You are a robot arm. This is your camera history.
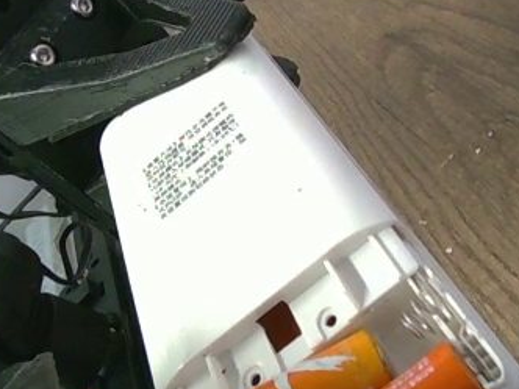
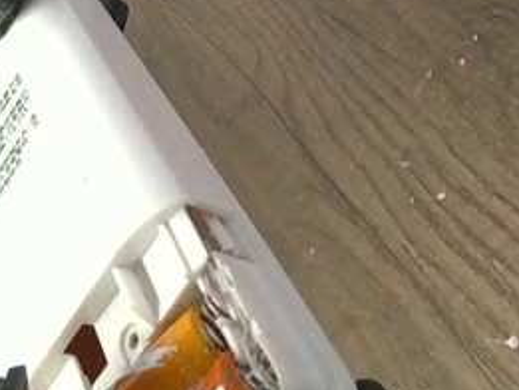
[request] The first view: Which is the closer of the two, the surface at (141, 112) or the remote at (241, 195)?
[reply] the remote at (241, 195)
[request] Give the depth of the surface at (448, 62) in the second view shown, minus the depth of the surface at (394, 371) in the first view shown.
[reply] 262 millimetres
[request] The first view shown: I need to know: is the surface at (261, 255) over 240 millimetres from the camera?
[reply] no
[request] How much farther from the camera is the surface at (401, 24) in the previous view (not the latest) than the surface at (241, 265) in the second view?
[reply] 339 millimetres
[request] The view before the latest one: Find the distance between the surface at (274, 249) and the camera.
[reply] 107 millimetres
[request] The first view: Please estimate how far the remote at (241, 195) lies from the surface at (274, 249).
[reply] 16 millimetres
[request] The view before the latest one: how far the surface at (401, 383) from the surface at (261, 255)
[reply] 35 millimetres
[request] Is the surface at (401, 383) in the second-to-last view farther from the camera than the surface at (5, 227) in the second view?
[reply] no
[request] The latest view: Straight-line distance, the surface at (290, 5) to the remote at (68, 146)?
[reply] 343 millimetres
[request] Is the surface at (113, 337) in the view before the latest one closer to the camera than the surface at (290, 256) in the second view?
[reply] no
